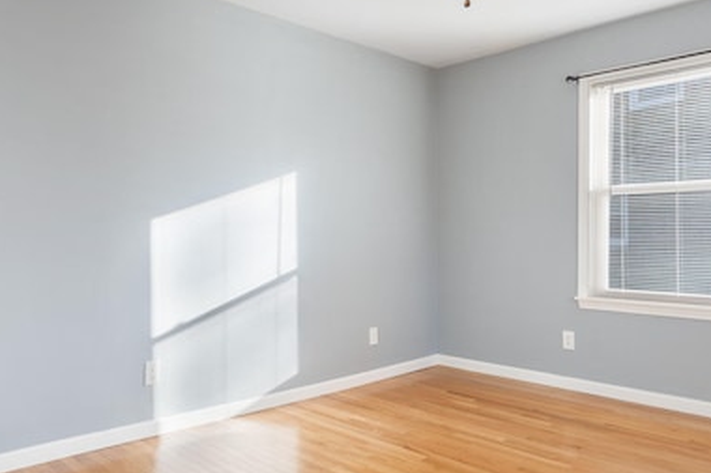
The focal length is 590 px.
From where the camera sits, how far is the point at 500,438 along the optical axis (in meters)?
3.31

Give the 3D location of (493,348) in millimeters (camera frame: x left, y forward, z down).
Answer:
(-1081, 4809, 891)

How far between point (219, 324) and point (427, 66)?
2888 mm

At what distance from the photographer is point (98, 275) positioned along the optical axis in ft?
9.80

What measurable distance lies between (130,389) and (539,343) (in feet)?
9.62

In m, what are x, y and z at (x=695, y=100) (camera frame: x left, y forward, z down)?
(-2.11, 3.85, -0.86)

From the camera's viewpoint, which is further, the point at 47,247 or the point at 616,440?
the point at 616,440

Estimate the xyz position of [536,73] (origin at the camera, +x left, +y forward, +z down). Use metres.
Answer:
(-1.34, 4.54, -1.22)

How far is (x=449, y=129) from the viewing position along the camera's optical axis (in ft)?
16.7

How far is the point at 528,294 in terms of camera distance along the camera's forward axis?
4592 mm

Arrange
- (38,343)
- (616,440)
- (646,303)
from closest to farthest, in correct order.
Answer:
(38,343) → (616,440) → (646,303)

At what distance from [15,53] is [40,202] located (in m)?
0.71

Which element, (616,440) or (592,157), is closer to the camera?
(616,440)

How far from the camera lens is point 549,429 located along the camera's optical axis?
137 inches

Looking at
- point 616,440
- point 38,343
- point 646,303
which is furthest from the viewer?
point 646,303

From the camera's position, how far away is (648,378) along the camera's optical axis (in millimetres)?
3996

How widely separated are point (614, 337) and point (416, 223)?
5.60 ft

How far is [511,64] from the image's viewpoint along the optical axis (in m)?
4.68

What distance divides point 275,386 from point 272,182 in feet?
4.40

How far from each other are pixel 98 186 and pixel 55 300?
0.61 meters

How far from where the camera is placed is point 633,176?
413cm

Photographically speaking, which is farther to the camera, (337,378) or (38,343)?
(337,378)

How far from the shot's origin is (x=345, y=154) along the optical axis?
439 cm
